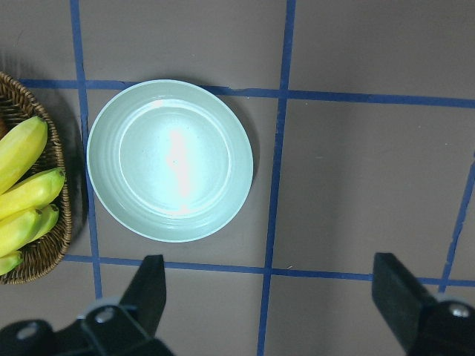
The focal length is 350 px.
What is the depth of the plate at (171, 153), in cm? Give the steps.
Actual span ≈ 19.4 cm
Opposite edges: (87, 160), (251, 160)
Span in the image = 251 − 87 = 164 px
Distance = focal length × actual span ÷ span in the image = 350 × 19.4 ÷ 164 = 41.4 cm
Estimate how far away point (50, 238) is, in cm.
45.1
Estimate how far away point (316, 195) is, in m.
0.438
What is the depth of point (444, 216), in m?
0.440
